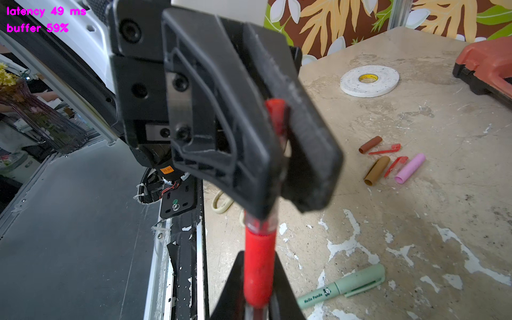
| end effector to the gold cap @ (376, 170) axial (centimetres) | 18.1 |
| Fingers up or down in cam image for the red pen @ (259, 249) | up |
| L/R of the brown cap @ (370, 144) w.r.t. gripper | right |
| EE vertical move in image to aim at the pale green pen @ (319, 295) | down |
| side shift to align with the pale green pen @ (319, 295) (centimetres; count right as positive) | 7.4 |
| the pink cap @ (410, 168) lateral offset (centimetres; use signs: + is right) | 23.1 |
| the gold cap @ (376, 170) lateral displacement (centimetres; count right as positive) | 19.3 |
